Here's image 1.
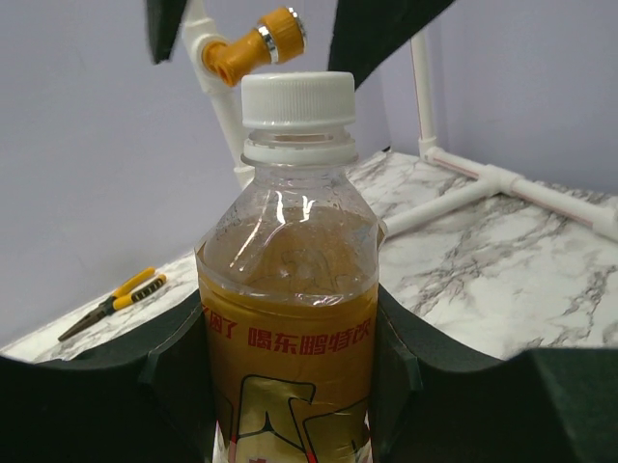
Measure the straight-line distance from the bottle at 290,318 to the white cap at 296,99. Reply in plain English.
Roughly 5.1 centimetres in a straight line.
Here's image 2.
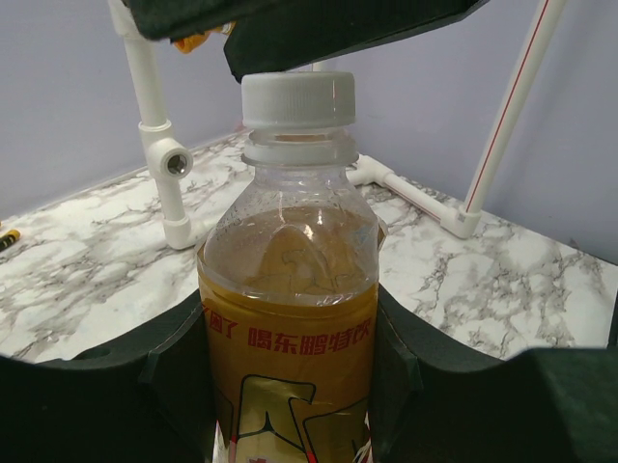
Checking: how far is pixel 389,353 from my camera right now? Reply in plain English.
9.2 centimetres from the camera.
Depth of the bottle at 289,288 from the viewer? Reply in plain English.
Close to 9.0 centimetres.
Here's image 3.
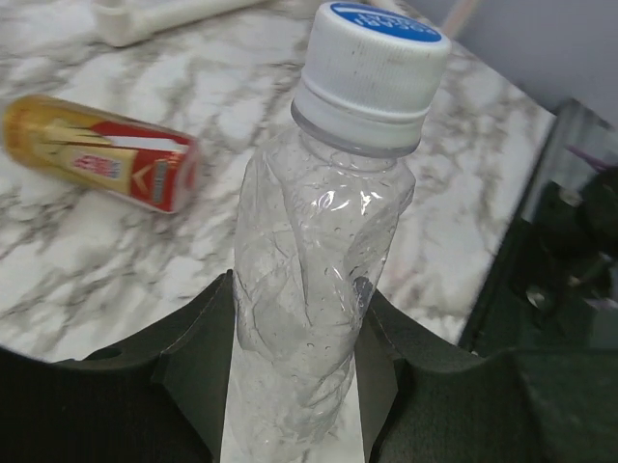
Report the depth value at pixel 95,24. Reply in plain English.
42.1 centimetres.
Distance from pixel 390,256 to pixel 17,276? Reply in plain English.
Roughly 34.3 centimetres.
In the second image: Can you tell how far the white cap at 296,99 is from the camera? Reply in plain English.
The white cap at 296,99 sits about 8.7 centimetres away.
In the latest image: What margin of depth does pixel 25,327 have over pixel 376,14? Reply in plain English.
21.4 centimetres more distance.
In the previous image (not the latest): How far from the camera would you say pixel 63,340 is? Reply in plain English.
The camera is 38.8 centimetres from pixel 63,340.
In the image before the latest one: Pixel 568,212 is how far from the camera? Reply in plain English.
61.4 centimetres from the camera.
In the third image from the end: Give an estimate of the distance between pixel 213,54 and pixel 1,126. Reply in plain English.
About 35.9 centimetres, straight-line.
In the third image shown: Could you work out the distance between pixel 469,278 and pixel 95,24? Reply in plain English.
The distance is about 51.3 centimetres.
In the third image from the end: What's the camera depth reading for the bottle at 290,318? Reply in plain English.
9.0 centimetres or so.
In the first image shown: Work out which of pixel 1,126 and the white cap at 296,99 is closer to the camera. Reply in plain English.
It looks like the white cap at 296,99 is nearer.
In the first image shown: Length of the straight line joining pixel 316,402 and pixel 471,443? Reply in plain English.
It's about 5.1 centimetres.
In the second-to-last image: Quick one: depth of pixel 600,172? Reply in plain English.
56.1 centimetres from the camera.
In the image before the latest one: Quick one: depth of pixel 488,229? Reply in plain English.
Around 60.9 centimetres.
